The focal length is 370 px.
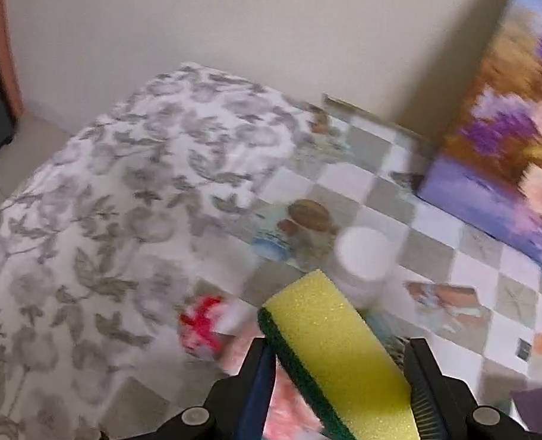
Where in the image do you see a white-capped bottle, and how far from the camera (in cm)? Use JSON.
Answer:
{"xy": [365, 262], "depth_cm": 27.5}

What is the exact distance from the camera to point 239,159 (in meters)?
0.481

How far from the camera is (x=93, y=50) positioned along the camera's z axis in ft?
2.566

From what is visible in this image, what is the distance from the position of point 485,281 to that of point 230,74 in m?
0.529

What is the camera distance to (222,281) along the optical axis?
371 mm

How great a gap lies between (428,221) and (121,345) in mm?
390

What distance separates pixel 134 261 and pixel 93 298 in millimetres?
62

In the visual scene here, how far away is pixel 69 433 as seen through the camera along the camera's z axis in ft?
0.859

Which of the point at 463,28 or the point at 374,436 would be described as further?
the point at 463,28

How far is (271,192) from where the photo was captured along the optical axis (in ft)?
1.475

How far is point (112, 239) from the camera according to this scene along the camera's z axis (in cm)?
39.4

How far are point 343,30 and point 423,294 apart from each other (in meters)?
0.391

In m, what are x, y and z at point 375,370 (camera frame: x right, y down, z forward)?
(0.032, 0.048, 0.105)

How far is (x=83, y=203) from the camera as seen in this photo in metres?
0.423

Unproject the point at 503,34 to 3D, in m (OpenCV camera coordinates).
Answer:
(0.248, -0.222, 0.313)

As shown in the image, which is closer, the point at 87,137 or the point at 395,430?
the point at 395,430

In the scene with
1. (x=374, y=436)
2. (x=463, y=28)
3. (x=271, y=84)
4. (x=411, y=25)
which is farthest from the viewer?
(x=271, y=84)

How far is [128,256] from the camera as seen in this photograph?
1.255 feet
